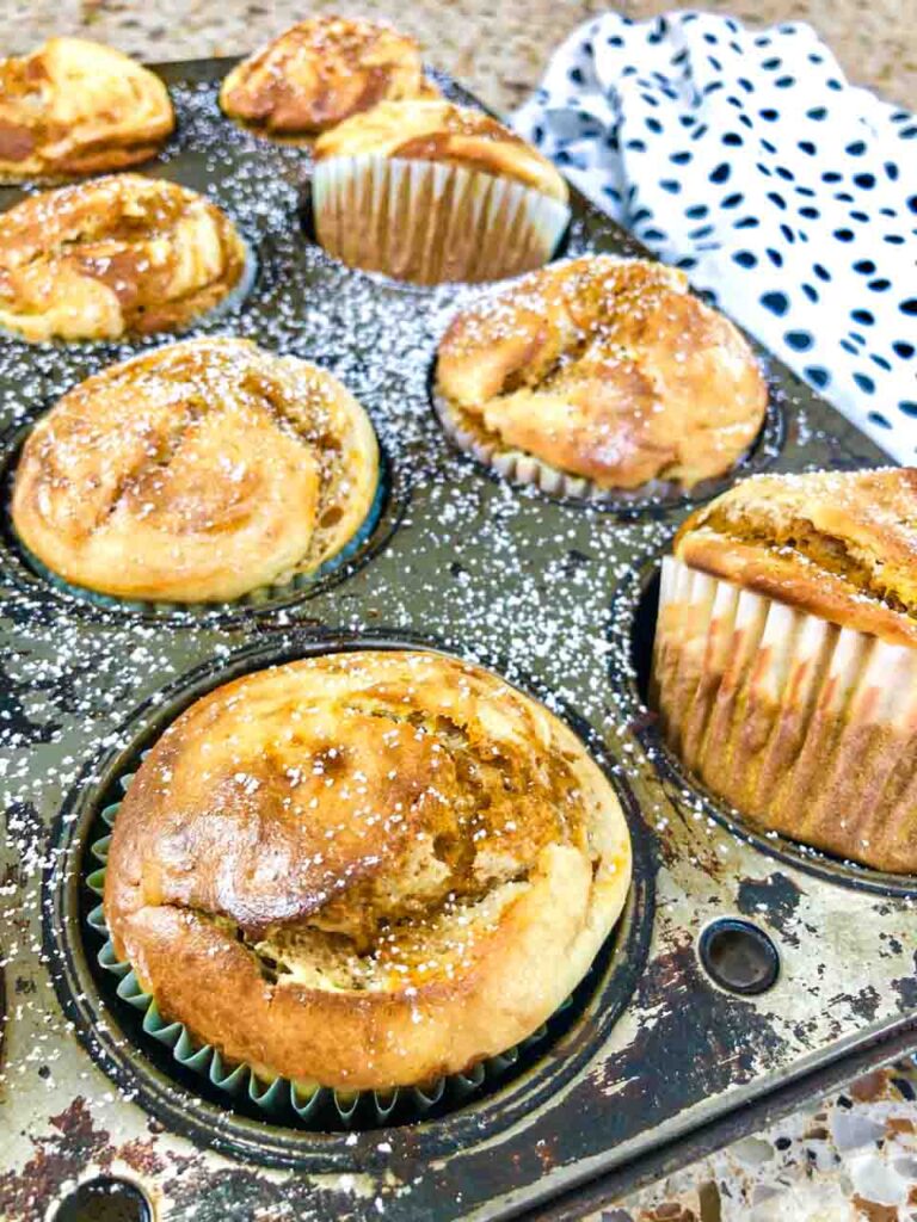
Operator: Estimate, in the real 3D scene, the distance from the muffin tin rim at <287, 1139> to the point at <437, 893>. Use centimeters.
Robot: 3.8 cm
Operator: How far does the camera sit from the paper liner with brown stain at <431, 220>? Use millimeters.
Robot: 358 mm
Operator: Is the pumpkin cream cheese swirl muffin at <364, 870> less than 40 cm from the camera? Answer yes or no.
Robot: Yes
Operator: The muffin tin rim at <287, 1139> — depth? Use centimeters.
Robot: 22.0 cm
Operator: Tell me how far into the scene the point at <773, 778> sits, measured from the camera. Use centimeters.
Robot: 26.1 cm
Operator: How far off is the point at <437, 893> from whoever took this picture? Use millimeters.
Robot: 234 mm
